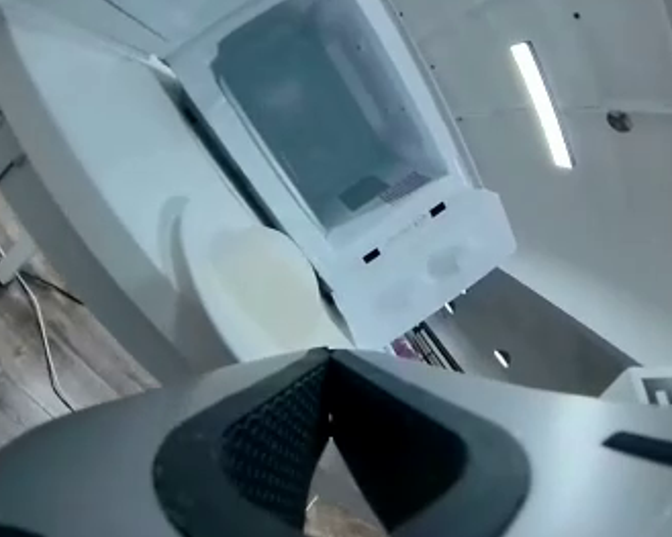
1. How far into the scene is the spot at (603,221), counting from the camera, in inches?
102.8 inches or so.
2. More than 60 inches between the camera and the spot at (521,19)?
Yes
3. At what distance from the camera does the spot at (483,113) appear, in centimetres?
It's about 351.5 centimetres away.
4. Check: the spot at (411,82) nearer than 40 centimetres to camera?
Yes
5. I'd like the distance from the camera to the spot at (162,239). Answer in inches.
Somewhere near 5.3 inches.
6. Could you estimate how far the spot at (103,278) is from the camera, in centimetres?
It's 13.9 centimetres away.
